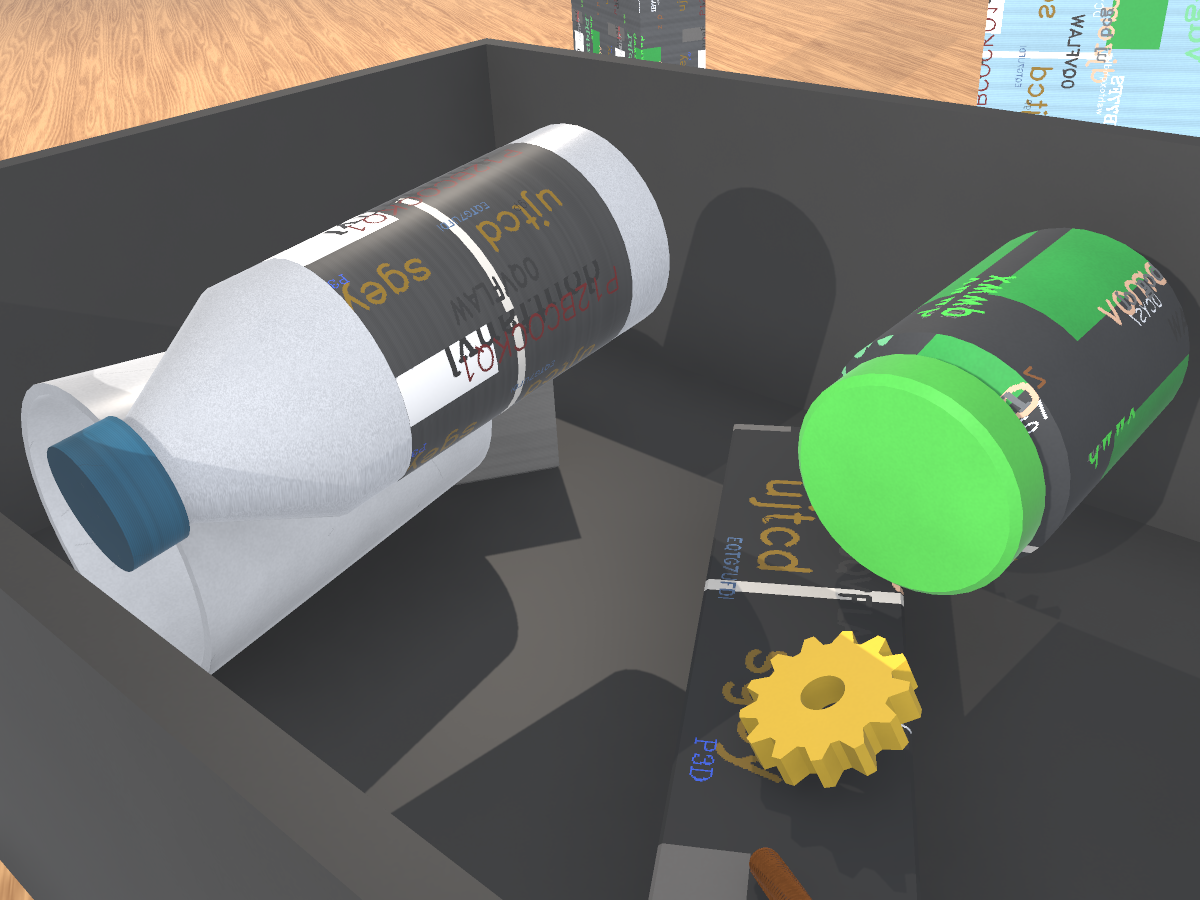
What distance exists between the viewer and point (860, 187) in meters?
0.38

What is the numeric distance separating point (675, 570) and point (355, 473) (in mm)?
131

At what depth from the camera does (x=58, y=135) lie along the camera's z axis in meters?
0.85

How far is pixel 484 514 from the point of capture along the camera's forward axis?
0.38m

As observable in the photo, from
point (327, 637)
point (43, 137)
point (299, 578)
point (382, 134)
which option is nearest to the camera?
point (299, 578)

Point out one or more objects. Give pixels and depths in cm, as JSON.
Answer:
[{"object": "jar", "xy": [993, 409], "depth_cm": 24.7}]

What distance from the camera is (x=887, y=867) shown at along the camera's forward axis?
0.21 meters

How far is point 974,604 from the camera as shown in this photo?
0.33 metres

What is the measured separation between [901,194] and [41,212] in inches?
10.57

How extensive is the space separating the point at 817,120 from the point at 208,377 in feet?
0.75

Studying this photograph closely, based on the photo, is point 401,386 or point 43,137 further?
point 43,137

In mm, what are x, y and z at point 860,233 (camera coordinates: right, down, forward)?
(87, -72, 384)

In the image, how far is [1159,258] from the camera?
32.2 cm

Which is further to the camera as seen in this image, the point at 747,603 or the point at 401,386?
the point at 747,603

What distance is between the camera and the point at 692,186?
1.391ft

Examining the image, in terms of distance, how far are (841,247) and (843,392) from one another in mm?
143

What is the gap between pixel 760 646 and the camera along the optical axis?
0.866 feet

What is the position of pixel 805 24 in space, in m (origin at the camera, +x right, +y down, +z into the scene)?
(0.192, -0.397, 1.074)
